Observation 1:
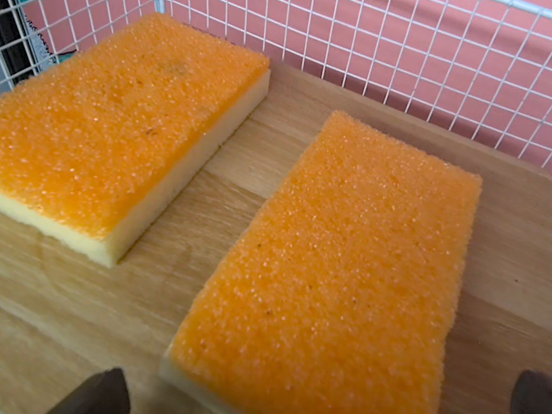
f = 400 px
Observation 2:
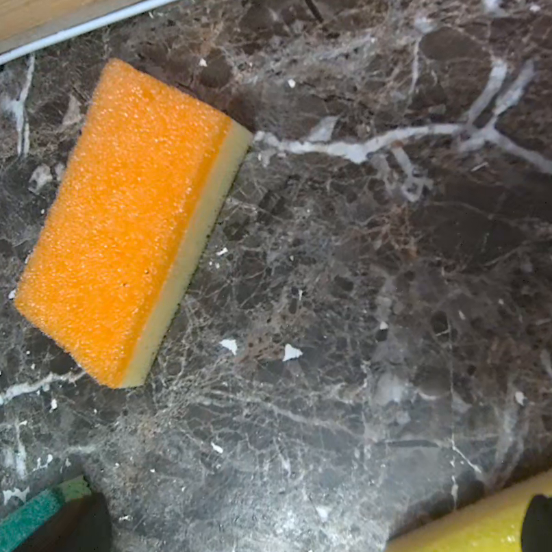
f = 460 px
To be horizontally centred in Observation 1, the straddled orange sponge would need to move right.
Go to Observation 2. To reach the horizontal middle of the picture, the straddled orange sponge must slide right.
